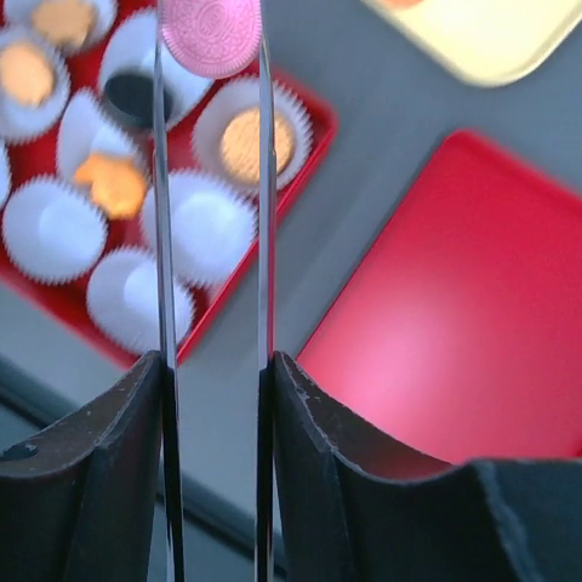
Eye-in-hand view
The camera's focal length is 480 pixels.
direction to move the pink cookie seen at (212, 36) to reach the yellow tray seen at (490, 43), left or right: right
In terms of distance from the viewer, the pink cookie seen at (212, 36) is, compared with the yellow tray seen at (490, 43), closer.
